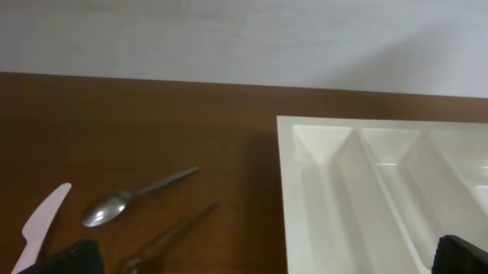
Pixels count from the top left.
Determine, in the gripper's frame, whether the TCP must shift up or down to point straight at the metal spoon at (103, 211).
down
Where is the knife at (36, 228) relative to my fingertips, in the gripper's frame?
8.4 inches left, 5.7 inches down and 6.8 inches forward
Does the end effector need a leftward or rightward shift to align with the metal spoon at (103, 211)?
left
